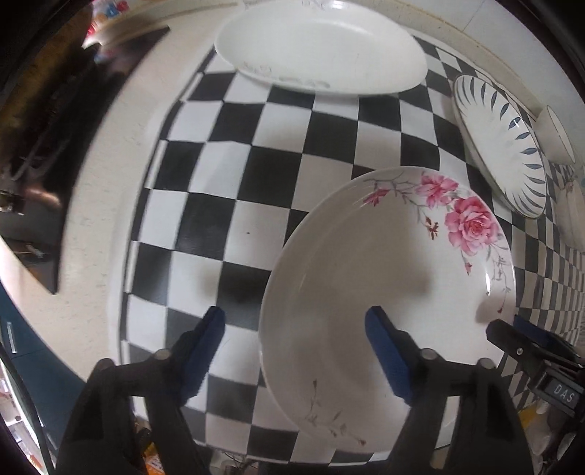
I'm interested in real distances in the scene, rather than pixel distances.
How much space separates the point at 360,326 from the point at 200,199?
0.145m

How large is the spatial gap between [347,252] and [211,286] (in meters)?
0.095

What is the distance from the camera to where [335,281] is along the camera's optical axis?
14.5cm

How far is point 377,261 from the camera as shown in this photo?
5.83 inches

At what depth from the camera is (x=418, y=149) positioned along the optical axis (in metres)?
0.156

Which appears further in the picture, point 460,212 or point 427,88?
point 427,88

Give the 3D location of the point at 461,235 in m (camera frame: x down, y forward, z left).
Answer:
(-0.009, 0.143, -0.136)

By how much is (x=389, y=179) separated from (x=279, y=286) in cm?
9.5

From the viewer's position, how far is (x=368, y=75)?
156mm

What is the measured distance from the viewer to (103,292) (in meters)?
0.143

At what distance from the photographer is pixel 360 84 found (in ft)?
0.498

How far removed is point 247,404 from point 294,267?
0.377ft

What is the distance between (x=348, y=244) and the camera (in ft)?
0.473

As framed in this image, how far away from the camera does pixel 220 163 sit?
0.499ft

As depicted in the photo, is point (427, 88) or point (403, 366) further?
point (427, 88)

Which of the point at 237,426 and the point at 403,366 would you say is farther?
the point at 237,426

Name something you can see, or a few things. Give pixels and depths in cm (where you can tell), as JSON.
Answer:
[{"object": "checkered cloth", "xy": [256, 164], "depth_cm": 15.2}, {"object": "blue-leaf plate", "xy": [501, 143]}, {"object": "dark wok", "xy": [33, 128]}, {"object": "pale counter", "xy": [102, 219], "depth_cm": 14.8}, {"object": "small white bowl", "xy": [558, 135]}, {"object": "plain white plate", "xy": [318, 55], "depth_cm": 16.3}]

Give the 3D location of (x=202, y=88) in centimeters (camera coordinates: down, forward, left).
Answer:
(-14.9, 15.8, 8.5)
